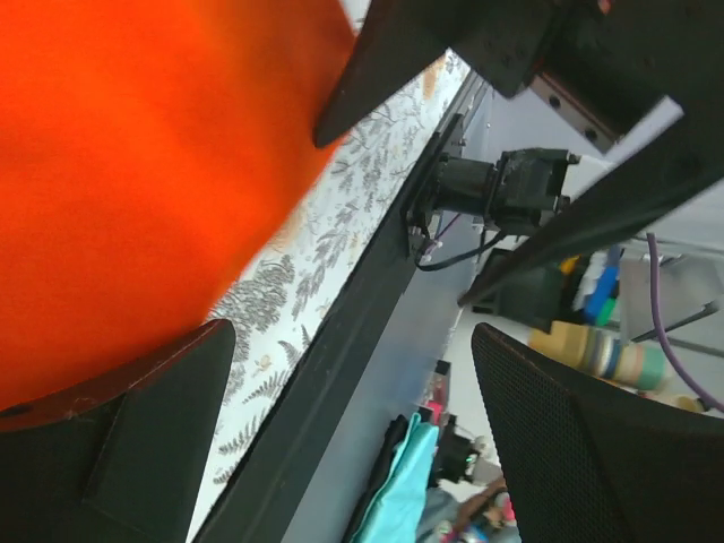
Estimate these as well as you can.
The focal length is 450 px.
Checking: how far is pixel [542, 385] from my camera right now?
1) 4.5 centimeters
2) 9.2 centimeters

2

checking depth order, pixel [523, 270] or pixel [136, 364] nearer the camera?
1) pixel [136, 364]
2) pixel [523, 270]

1

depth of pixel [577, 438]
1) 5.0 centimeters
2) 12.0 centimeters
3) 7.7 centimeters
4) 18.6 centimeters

3

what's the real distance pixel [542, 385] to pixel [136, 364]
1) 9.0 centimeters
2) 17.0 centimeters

1

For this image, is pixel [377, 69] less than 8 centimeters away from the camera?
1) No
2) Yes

1

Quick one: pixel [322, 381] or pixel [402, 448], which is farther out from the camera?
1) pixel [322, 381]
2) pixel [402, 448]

2

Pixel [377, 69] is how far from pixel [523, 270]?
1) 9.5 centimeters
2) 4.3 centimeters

1

